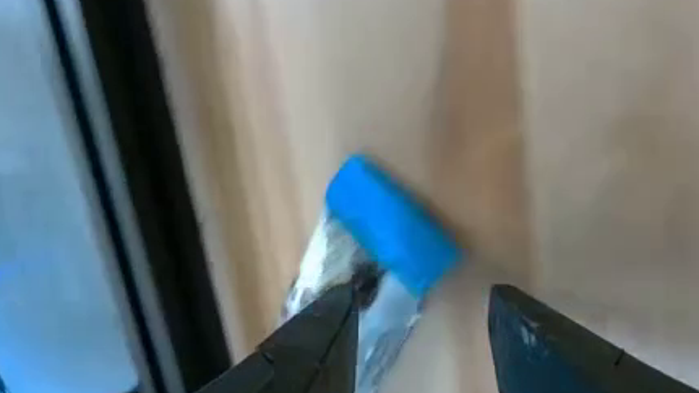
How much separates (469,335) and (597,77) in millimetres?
63

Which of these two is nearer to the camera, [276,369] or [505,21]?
[276,369]

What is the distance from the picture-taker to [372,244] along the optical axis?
11.6cm

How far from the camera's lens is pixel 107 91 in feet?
0.462

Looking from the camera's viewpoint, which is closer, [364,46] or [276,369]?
[276,369]

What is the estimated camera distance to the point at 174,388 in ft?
0.519

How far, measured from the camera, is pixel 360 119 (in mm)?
119

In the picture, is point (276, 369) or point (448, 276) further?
point (448, 276)

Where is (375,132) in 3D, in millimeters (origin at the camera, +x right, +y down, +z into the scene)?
(6, -14, 118)

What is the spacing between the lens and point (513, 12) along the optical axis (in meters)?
0.097

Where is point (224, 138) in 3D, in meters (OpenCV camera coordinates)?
(-0.033, -0.015, 0.142)

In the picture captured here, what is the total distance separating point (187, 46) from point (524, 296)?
0.340 ft

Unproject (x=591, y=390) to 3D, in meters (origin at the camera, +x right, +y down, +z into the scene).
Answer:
(0.030, 0.024, 0.063)

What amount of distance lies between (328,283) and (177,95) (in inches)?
2.64

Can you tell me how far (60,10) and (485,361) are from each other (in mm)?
134

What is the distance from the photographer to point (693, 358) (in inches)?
3.76

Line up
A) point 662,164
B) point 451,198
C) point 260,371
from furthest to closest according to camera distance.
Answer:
point 451,198 → point 662,164 → point 260,371

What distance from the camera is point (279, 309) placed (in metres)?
0.148

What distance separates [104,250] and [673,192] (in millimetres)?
148

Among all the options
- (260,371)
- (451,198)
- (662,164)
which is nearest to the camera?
(260,371)

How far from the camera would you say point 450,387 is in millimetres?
126

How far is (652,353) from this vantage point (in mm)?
99
